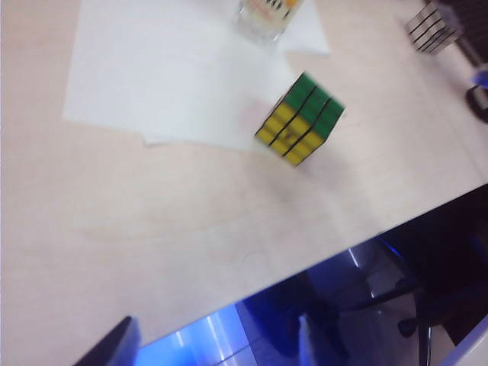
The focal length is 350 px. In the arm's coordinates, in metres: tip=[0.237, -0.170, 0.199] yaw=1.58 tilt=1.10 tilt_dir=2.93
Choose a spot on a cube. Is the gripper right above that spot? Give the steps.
Cube: pixel (302, 120)
Spot straight below the gripper: (129, 363)
Offset right in the picture ≈ 0.109 m
Offset up in the picture ≈ 0.206 m
Picture right, in the arm's axes = (cos(yaw), sin(yaw)) = (cos(1.58), sin(1.58)) = (-0.009, 1.000)
Picture up, in the arm's axes = (-sin(yaw), cos(yaw)) = (-1.000, -0.009)
Move = offset right · picture right + offset up · picture up = 0.109 · (-0.009, 1.000) + 0.206 · (-1.000, -0.009) = (-0.207, 0.107) m
New position = tip + move = (0.237, -0.170) + (-0.207, 0.107) = (0.030, -0.063) m
Length of the move = √((-0.207)² + 0.107²) = 0.233 m
Lined up (within 0.02 m)? 0.233 ≥ 0.02, so no
